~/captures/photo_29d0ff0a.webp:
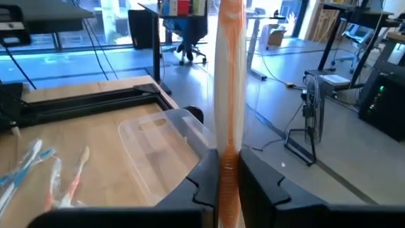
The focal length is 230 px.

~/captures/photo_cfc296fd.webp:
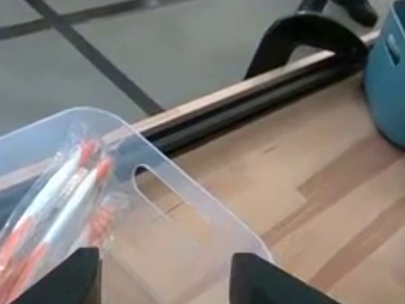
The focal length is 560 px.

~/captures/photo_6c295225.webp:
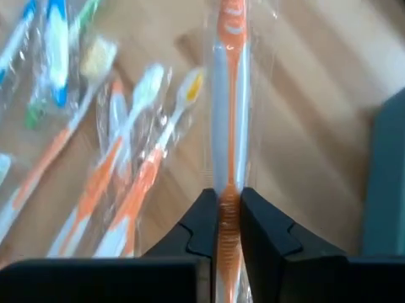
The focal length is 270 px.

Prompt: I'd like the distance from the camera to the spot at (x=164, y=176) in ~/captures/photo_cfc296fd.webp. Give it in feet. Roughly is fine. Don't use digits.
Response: One foot.

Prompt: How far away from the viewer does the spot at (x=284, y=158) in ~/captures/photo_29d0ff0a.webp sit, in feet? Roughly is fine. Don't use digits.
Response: Six feet.

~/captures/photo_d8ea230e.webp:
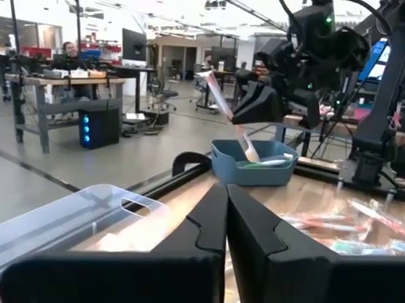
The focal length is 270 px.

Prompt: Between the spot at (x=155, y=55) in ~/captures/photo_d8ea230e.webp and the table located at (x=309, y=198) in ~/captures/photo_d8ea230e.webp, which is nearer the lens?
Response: The table located at (x=309, y=198) in ~/captures/photo_d8ea230e.webp.

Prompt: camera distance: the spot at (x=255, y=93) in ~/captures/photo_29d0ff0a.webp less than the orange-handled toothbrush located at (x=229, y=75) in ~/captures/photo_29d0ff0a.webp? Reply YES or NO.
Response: NO.

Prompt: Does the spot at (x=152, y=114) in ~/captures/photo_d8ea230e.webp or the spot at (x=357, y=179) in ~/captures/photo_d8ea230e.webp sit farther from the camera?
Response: The spot at (x=152, y=114) in ~/captures/photo_d8ea230e.webp.

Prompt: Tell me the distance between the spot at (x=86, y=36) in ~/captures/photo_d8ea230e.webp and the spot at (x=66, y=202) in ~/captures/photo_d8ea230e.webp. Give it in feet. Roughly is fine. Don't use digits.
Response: Eighteen feet.

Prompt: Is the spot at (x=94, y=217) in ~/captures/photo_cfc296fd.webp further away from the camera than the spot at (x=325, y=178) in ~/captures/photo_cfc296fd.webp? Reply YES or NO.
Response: NO.

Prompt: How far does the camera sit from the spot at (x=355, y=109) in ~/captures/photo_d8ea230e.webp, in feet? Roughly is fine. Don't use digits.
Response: Six feet.

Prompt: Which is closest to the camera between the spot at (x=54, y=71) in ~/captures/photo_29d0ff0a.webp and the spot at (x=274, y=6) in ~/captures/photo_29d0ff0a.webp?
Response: The spot at (x=54, y=71) in ~/captures/photo_29d0ff0a.webp.

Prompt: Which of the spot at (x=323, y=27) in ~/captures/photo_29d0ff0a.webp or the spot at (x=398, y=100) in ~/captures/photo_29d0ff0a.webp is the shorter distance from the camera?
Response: The spot at (x=398, y=100) in ~/captures/photo_29d0ff0a.webp.

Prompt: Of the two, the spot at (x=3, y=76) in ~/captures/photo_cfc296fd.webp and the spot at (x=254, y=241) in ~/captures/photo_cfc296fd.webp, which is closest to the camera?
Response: The spot at (x=254, y=241) in ~/captures/photo_cfc296fd.webp.

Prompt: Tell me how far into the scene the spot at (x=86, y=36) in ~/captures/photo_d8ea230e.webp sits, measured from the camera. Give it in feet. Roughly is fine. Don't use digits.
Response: Seventeen feet.

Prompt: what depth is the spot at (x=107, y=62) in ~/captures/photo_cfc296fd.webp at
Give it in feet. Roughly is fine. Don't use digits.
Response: Seven feet.

